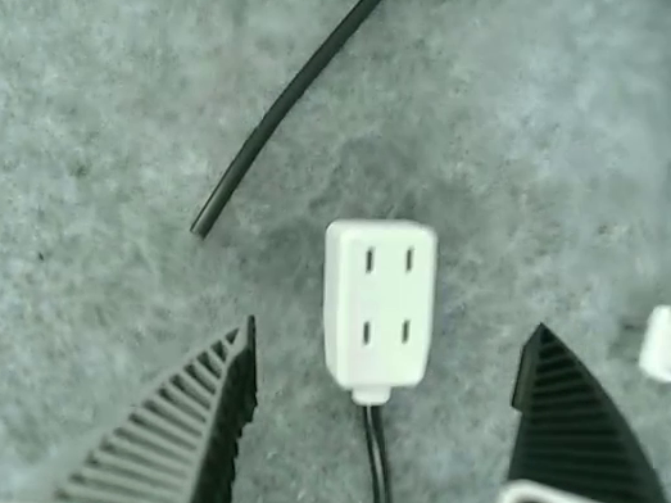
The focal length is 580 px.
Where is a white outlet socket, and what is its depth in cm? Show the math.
Location: (377, 307)
Edges: (323, 304), (432, 306)
Apparent size = sqrt((432 - 323)**2 + (306 - 304)**2) = 109 px
Physical size ~ 3.3 cm
Distance from the camera = focal length * physical size / apparent size = 580 * 3.3 / 109 = 17.6 cm
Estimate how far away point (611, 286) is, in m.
0.211
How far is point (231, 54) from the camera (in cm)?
18.3
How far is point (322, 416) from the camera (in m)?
0.186
